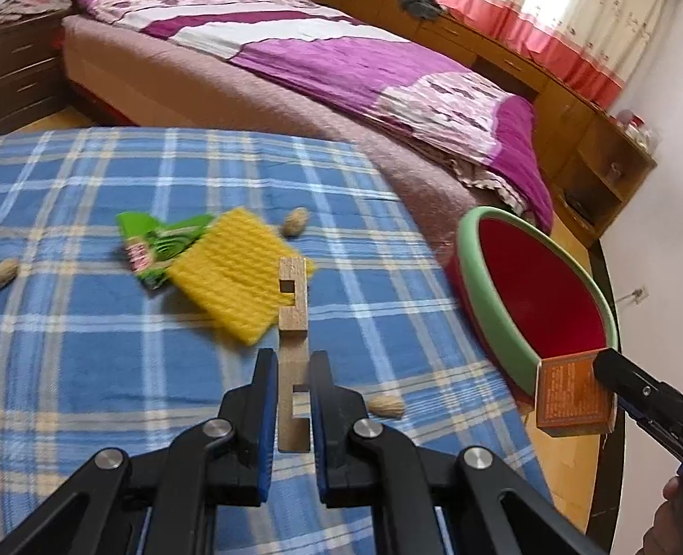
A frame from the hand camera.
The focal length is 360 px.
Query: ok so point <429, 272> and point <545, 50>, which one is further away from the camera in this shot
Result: point <545, 50>
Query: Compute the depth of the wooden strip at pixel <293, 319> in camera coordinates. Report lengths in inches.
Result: 5.1 in
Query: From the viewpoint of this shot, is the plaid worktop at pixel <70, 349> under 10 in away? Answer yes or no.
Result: yes
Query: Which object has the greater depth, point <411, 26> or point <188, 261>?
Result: point <411, 26>
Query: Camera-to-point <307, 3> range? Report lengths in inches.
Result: 74.3 in
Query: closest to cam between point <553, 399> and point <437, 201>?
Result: point <553, 399>
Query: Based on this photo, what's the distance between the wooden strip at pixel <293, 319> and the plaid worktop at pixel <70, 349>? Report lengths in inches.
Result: 6.1 in
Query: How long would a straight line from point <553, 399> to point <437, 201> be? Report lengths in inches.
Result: 22.8 in
